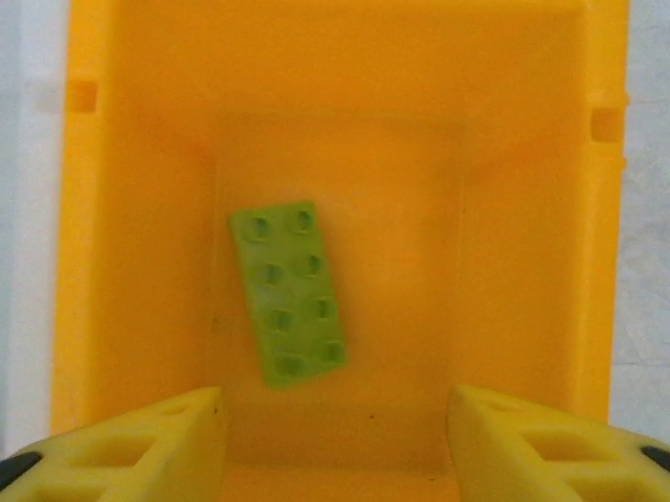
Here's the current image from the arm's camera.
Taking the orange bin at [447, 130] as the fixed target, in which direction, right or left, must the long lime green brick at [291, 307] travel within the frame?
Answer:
right
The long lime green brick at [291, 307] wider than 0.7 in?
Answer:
yep
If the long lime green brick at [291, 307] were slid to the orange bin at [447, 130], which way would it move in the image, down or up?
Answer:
up
